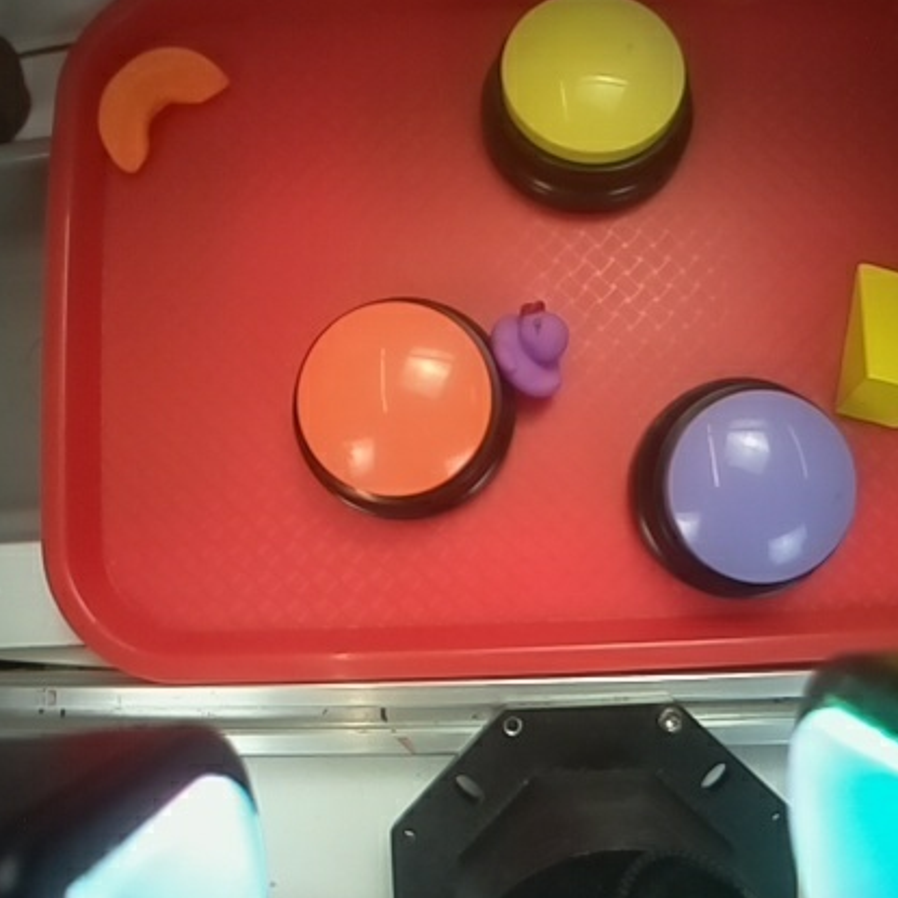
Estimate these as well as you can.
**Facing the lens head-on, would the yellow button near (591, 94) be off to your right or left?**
Left.

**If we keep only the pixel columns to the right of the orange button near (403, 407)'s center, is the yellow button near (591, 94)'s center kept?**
Yes.

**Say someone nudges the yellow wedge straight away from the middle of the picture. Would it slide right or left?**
Right.

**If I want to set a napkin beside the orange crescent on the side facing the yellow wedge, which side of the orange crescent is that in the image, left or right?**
Right.

